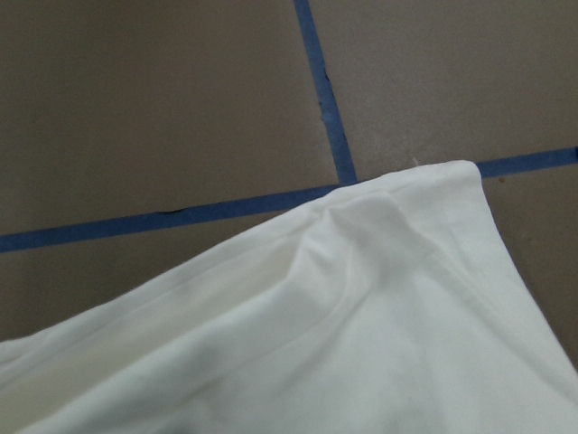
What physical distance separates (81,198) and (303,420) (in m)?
0.16

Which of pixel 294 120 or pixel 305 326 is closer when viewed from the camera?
pixel 305 326

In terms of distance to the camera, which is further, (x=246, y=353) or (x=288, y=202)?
(x=288, y=202)

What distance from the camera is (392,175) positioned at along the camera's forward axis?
21.8 cm

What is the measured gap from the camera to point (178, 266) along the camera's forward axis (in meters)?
0.20

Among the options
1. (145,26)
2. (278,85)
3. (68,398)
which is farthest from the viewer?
(145,26)

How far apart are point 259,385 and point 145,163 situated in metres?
0.14

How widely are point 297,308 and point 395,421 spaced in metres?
0.06

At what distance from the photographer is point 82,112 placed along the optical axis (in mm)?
252

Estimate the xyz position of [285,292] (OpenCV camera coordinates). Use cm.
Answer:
(-0.2, 3.3, 18.2)

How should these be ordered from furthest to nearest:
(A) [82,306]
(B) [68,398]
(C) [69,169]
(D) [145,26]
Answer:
(D) [145,26] → (C) [69,169] → (A) [82,306] → (B) [68,398]

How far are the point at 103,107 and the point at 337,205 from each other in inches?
6.16

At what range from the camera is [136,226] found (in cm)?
21.6

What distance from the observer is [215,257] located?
19.8 cm

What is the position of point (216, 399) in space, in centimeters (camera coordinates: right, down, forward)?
(-3.1, 7.6, 17.3)

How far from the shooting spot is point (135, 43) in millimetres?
277

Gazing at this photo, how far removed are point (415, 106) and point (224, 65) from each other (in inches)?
4.75

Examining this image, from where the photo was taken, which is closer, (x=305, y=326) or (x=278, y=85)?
(x=305, y=326)

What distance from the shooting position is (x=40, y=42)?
0.926ft

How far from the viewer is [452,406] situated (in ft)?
0.56

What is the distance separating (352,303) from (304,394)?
44 millimetres

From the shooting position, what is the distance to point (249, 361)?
177 mm

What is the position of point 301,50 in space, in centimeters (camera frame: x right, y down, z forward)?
(0.7, -10.6, 26.7)
